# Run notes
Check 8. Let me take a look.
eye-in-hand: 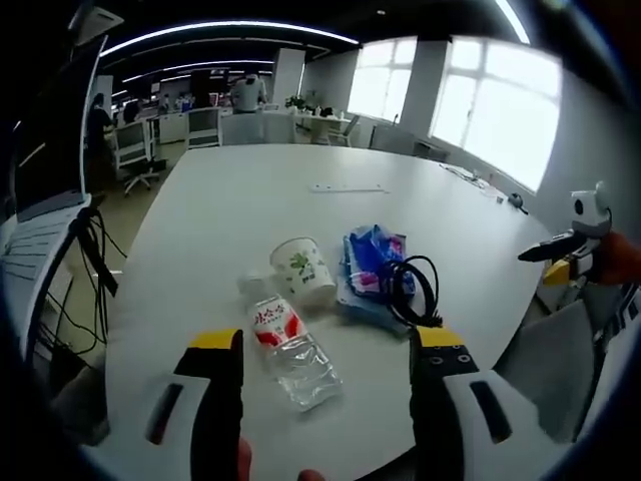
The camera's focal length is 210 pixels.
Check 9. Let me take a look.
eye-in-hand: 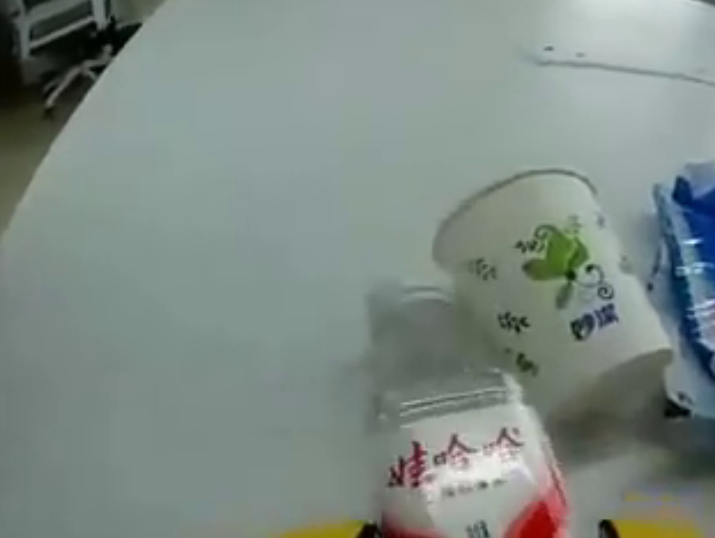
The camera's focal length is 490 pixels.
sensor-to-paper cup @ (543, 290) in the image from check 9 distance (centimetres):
14.9
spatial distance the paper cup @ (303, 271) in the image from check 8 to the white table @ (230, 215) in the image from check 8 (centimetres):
26.2
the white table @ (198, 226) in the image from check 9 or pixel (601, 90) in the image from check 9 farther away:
pixel (601, 90) in the image from check 9
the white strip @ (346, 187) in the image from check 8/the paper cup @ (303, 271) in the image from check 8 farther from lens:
white strip
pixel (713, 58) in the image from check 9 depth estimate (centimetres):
51.8
